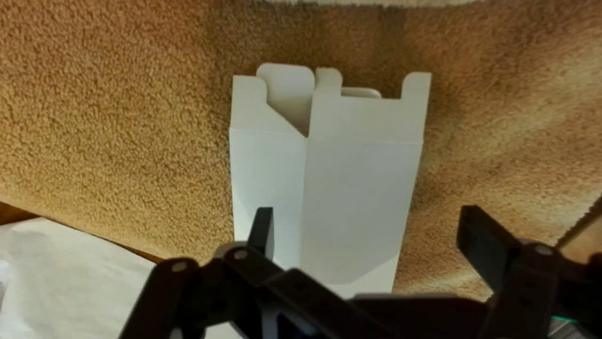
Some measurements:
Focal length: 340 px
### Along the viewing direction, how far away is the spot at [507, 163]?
18.7 centimeters

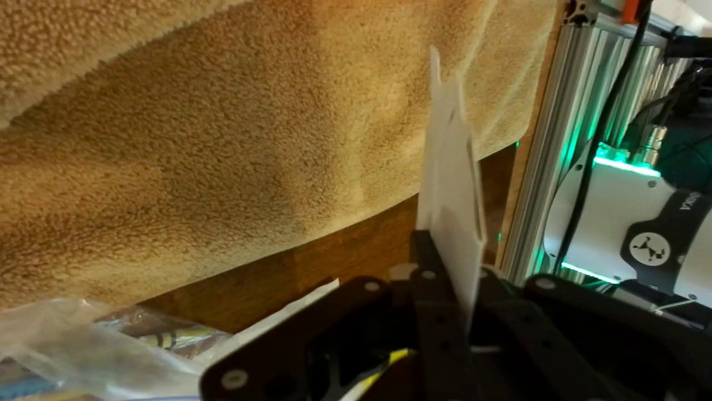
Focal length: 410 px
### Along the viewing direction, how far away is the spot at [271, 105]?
20.5 centimeters

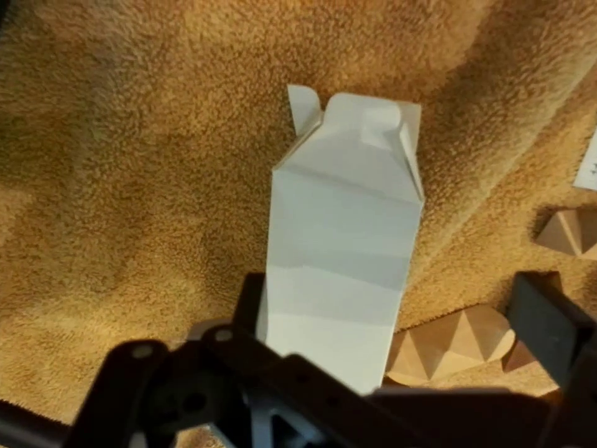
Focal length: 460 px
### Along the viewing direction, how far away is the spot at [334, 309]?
17.2 centimeters

